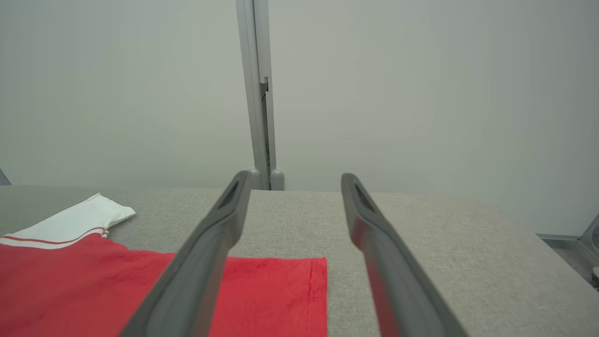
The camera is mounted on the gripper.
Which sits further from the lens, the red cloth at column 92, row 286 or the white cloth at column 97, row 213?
the white cloth
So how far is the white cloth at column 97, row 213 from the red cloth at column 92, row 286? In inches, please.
6 inches
